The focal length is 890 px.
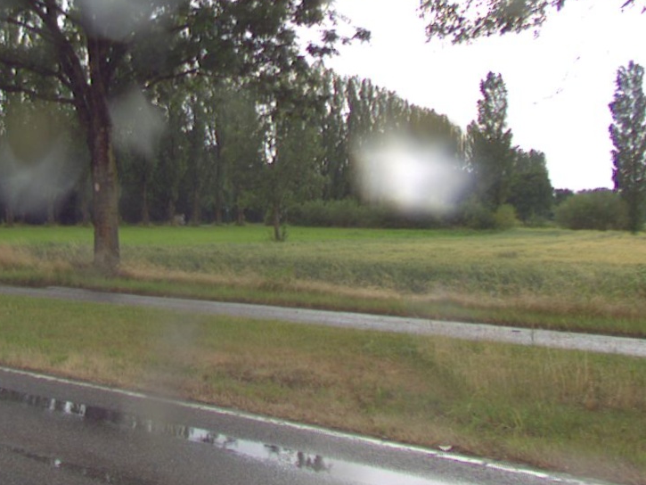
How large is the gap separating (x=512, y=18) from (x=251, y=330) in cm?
496

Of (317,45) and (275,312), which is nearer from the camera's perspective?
(275,312)

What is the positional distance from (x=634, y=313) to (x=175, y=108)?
39.5ft

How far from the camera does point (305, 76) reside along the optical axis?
18.9m

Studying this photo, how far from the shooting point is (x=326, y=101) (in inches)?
807

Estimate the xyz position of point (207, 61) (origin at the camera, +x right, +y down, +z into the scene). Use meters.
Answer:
(-2.24, -3.48, 17.49)

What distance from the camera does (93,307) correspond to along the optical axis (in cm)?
1350

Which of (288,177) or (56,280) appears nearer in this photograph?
(56,280)

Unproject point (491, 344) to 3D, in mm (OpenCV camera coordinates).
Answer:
(1818, 1098, 10954)

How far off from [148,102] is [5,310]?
8140mm

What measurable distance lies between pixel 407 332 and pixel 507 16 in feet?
13.4

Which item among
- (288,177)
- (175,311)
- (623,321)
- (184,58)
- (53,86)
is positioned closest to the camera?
(175,311)

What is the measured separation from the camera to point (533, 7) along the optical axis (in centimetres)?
1203

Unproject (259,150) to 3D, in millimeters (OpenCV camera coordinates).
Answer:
(-3883, -5561, 56108)

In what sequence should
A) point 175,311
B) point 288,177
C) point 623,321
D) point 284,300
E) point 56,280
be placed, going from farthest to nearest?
point 288,177 > point 56,280 > point 284,300 > point 623,321 > point 175,311

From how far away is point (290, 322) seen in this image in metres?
12.4

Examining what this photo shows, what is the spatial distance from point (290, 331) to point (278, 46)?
9494mm

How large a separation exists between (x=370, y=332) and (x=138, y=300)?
5.79 m

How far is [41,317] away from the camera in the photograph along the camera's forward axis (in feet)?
40.1

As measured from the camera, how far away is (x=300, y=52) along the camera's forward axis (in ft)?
70.0

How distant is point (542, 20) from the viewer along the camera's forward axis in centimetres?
1225

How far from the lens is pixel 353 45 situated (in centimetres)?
1963

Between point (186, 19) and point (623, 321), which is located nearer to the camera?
point (623, 321)
